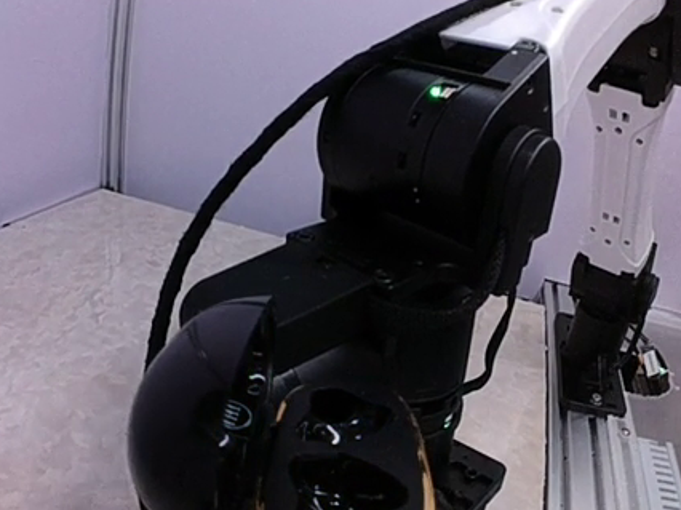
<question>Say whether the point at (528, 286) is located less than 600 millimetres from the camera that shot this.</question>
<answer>Nope</answer>
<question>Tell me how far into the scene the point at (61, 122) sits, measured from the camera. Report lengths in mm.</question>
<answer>It's 785 millimetres away.</answer>
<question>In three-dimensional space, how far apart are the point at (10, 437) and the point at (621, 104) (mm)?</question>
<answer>~521 millimetres</answer>
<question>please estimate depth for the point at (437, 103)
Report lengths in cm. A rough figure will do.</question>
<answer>Close to 18 centimetres.</answer>
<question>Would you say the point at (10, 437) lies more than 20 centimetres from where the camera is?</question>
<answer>Yep</answer>
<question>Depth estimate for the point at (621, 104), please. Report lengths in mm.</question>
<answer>I'd estimate 382 millimetres.</answer>
